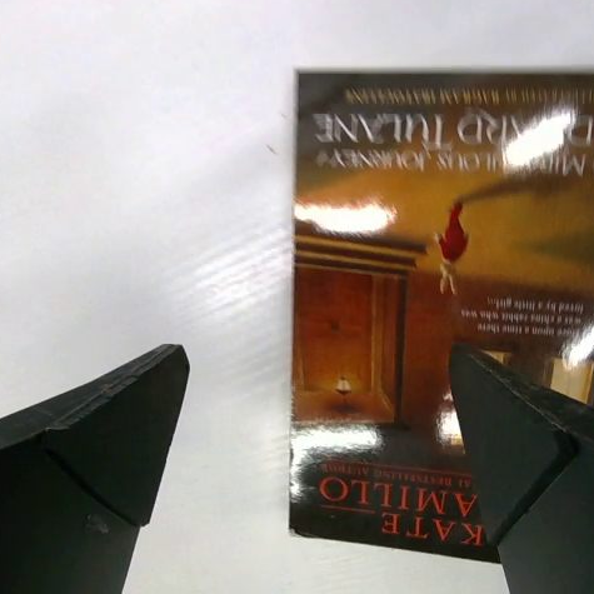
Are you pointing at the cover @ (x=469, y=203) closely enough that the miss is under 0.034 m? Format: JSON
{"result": false}

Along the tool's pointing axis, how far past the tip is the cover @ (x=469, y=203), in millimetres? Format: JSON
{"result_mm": 58}

